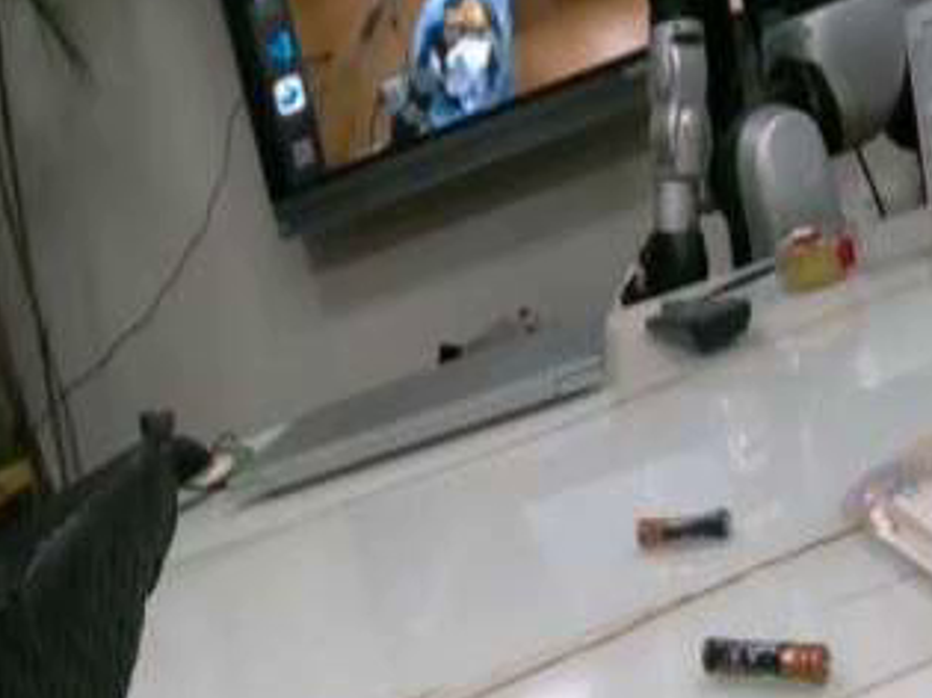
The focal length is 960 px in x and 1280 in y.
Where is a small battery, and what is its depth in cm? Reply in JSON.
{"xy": [723, 655], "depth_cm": 31.8}
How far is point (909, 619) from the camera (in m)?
0.316
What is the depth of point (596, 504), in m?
0.501
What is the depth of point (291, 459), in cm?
73.8
